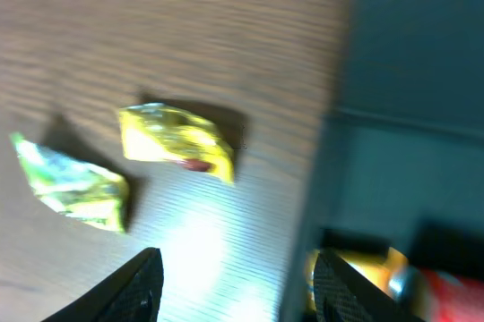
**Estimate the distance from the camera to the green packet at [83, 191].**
~262 millimetres

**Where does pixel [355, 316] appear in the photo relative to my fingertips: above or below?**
Below

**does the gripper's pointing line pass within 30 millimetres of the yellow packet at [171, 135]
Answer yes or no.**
No

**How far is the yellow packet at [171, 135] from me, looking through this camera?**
~233 millimetres

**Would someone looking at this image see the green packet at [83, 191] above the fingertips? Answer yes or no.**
Yes

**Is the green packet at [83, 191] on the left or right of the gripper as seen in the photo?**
Left

